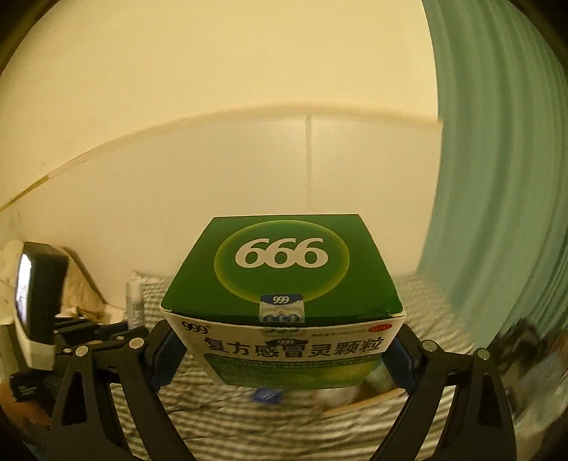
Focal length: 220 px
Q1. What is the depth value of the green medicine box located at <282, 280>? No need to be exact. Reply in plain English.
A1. It's 8cm away.

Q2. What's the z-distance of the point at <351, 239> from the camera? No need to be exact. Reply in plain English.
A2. About 9cm.

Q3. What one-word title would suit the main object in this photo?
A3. Medicine

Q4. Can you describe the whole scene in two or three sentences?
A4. A gripper with black jaws holds up a green and white box with Chinese writing on its front. Behind it is a striped or checked cloth against a pale wall, with a blue-green curtain hanging on the right. Another dark device with a lit screen is partly visible at the left edge.

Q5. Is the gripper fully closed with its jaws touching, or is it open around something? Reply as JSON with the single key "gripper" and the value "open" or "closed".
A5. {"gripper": "open"}

